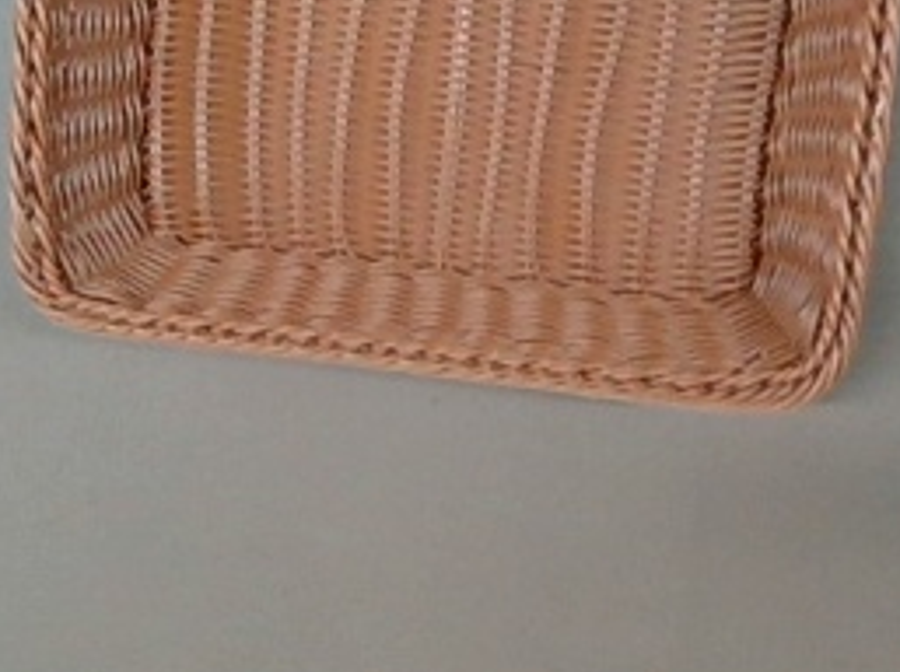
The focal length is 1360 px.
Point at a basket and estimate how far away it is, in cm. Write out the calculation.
Pixel: (446, 54)
Opposite edges: (18, 16), (890, 99)
Size in pixels = √((890 - 18)² + (99 - 16)²) = 876 px
Physical size ≈ 34.5 cm
Depth = focal length × physical size / size in pixels = 1360 × 34.5 / 876 = 53.6 cm
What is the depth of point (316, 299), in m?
0.58
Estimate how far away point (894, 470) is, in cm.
59.9
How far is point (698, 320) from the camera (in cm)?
58.6
